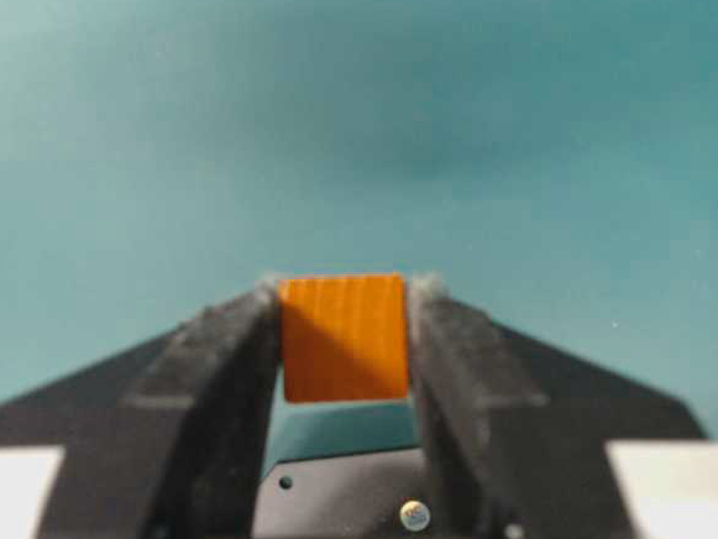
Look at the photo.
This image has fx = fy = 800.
Looking through the camera, point 130,163 is about 12.4 inches away.
The small orange ribbed cube at 342,338 lies at roughly 5.8 inches from the camera.
When point 583,434 and point 371,48 are compared by distance to the camera, the closer is point 583,434.
The depth of point 637,247 is 11.9 inches.
The actual distance between the small orange ribbed cube at 342,338 and point 130,163 is close to 7.7 inches.
By my estimate, point 450,68 is 12.3 inches from the camera.
The distance between the lens and point 422,97 is 12.2 inches.
Point 120,233 appears at a camera distance of 12.3 inches.
